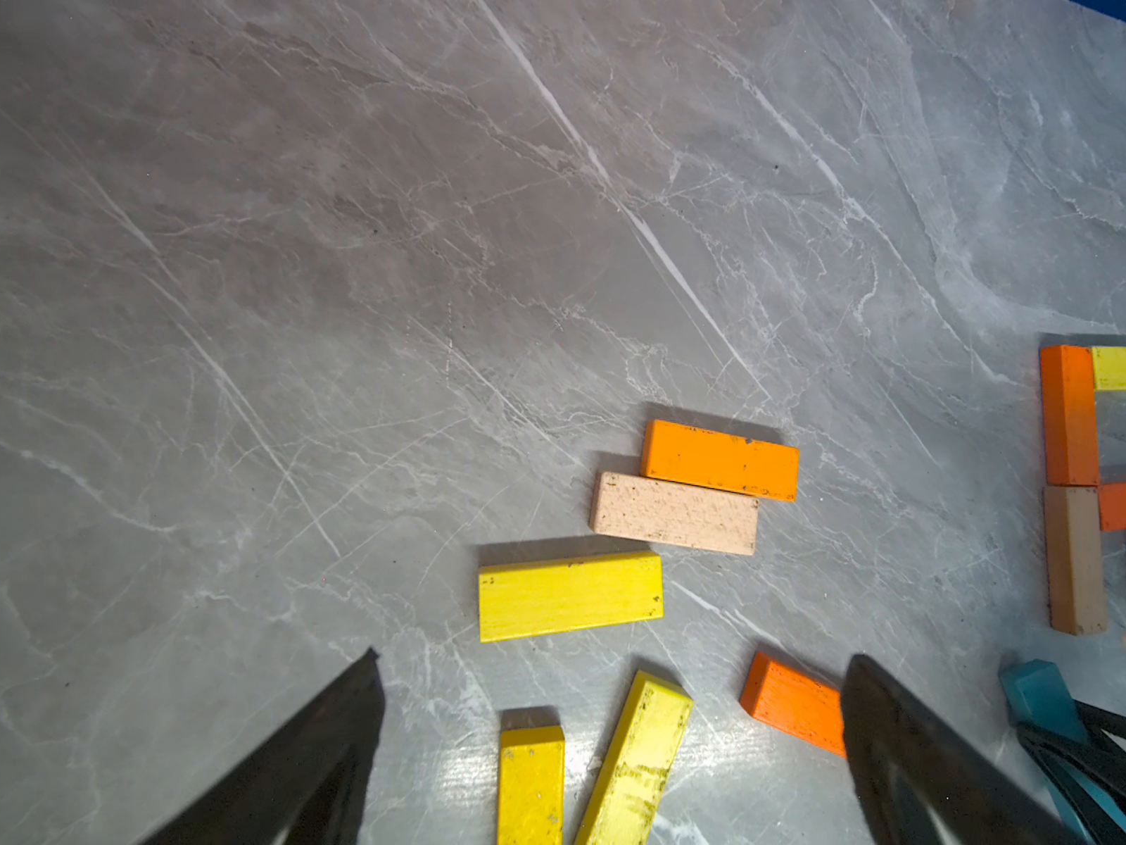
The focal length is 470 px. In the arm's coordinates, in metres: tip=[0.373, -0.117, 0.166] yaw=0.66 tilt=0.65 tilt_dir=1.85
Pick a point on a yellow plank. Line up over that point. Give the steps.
Yellow plank: at (530, 808)
Spot straight below the gripper: (542, 567)
Gap right in the picture ≈ -0.003 m
Gap up in the picture ≈ -0.099 m
Picture right, in the arm's axes = (cos(yaw), sin(yaw)) = (cos(0.66), sin(0.66)) = (0.790, 0.613)
Picture up, in the arm's axes = (-sin(yaw), cos(yaw)) = (-0.613, 0.790)
Move = gap right * picture right + gap up * picture up = -0.003 * (0.790, 0.613) + (-0.099) * (-0.613, 0.790) = (0.058, -0.080) m
Goal = tip + move = (0.373, -0.117) + (0.058, -0.080) = (0.431, -0.197) m
Distance to move = sqrt(0.058^2 + (-0.080)^2) = 0.099 m
Lined up already (within 0.02 m)? 0.099 >= 0.02, so no
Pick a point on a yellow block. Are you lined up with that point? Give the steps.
Yellow block: at (652, 726)
Spot straight below the gripper: (542, 567)
Gap right in the picture ≈ 0.054 m
Gap up in the picture ≈ -0.074 m
Picture right, in the arm's axes = (cos(yaw), sin(yaw)) = (cos(0.66), sin(0.66)) = (0.790, 0.613)
Picture up, in the arm's axes = (-sin(yaw), cos(yaw)) = (-0.613, 0.790)
Move = gap right * picture right + gap up * picture up = 0.054 * (0.790, 0.613) + (-0.074) * (-0.613, 0.790) = (0.088, -0.025) m
Goal = tip + move = (0.373, -0.117) + (0.088, -0.025) = (0.461, -0.142) m
Distance to move = sqrt(0.088^2 + (-0.025)^2) = 0.091 m
Lined up (within 0.02 m)? 0.091 >= 0.02, so no
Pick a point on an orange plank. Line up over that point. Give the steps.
Orange plank: at (690, 455)
Spot straight below the gripper: (542, 567)
Gap right in the picture ≈ 0.076 m
Gap up in the picture ≈ 0.049 m
Picture right, in the arm's axes = (cos(yaw), sin(yaw)) = (cos(0.66), sin(0.66)) = (0.790, 0.613)
Picture up, in the arm's axes = (-sin(yaw), cos(yaw)) = (-0.613, 0.790)
Move = gap right * picture right + gap up * picture up = 0.076 * (0.790, 0.613) + 0.049 * (-0.613, 0.790) = (0.030, 0.085) m
Goal = tip + move = (0.373, -0.117) + (0.030, 0.085) = (0.403, -0.032) m
Distance to move = sqrt(0.030^2 + 0.085^2) = 0.090 m
Lined up already (within 0.02 m)? 0.090 >= 0.02, so no
